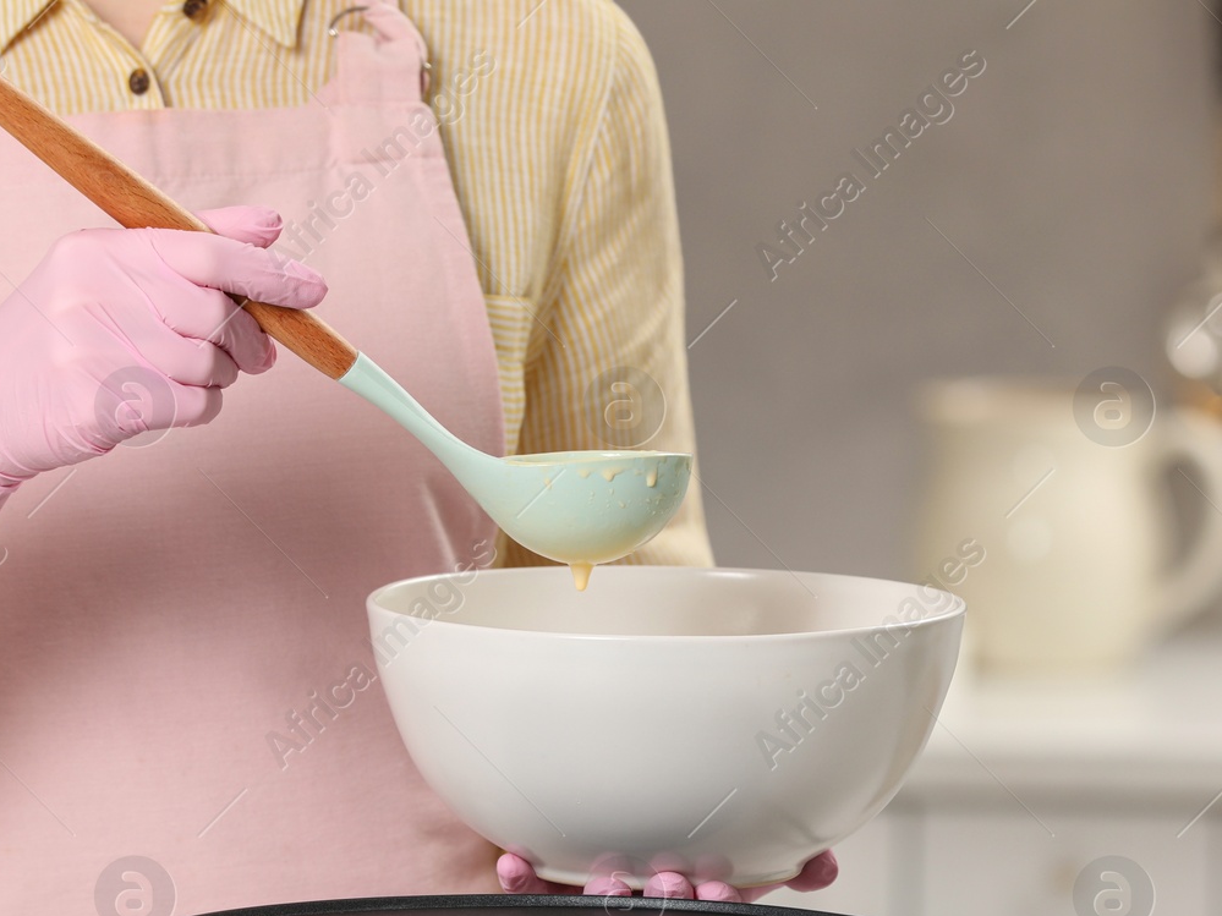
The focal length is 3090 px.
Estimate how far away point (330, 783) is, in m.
1.429
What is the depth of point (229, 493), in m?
1.424
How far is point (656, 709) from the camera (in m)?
1.114
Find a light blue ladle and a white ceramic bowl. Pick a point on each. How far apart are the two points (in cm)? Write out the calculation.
Light blue ladle: at (507, 488), depth ≈ 124.6 cm
White ceramic bowl: at (667, 707), depth ≈ 111.4 cm
Difference across the image ≈ 11.3 cm
Depth difference = 124.6 − 111.4 = 13.2 cm
Total distance = √(difference across the image² + depth difference²) = √(11.3² + 13.2²) = 17.4 cm
